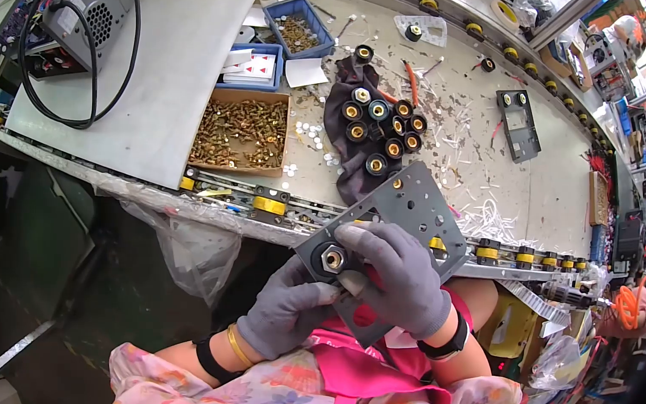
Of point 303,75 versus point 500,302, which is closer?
point 303,75

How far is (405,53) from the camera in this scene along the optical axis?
49.7cm

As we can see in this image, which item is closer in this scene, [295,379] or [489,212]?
[295,379]

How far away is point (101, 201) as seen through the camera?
0.805m

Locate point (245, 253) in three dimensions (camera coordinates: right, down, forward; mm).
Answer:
(-163, 113, 536)

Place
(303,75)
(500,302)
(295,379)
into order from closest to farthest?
1. (295,379)
2. (303,75)
3. (500,302)

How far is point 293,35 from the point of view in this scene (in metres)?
0.442

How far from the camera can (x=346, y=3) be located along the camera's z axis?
0.483m

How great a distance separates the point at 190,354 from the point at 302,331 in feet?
0.441

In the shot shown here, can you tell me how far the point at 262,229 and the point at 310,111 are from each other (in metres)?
0.235

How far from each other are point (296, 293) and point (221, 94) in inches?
13.81

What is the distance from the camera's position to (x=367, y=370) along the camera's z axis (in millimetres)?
258

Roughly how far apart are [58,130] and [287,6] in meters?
0.522

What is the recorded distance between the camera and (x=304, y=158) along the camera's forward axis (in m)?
0.439

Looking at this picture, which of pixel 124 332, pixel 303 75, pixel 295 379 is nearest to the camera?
pixel 295 379

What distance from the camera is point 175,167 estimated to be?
328 mm

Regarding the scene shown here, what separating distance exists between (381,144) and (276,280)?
0.291m

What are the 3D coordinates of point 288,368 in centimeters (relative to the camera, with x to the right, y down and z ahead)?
(-3.0, 17.7, 23.6)

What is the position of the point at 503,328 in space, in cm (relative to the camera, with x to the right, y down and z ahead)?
(49.2, 34.9, 51.9)

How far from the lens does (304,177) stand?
0.437 metres

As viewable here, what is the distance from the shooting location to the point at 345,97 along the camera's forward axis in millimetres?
453

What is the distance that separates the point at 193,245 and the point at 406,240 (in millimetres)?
440
